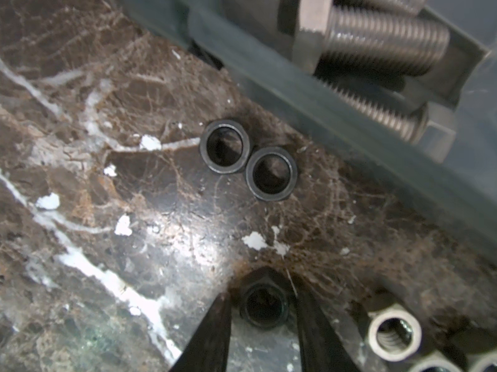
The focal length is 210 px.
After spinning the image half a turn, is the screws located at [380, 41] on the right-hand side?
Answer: No.
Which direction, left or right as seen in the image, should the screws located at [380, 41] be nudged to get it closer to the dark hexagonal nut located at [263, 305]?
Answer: Left.
